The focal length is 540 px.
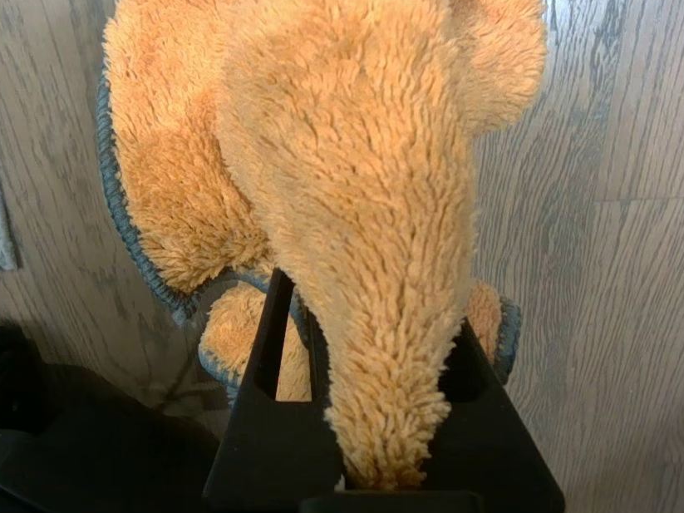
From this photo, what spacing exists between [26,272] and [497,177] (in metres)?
0.45

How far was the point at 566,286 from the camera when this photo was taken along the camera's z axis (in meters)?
0.52

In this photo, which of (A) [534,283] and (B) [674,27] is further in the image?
(A) [534,283]

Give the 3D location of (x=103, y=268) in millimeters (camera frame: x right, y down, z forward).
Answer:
(-230, 11, 487)

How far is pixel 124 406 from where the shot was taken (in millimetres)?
551

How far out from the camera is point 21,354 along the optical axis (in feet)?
1.63

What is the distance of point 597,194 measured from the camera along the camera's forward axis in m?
0.48

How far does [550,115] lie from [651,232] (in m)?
0.15

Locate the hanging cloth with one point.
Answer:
(342, 145)

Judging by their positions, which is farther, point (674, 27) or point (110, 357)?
point (110, 357)

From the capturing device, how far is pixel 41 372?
526mm

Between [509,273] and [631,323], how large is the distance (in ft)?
0.47

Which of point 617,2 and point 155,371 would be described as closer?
point 617,2

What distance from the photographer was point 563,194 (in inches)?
18.80

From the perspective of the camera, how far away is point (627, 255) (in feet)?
1.67

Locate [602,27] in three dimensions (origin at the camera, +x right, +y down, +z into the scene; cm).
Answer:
(20.2, -17.9, 42.1)

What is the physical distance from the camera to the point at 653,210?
0.49 meters

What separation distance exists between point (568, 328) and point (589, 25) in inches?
11.05
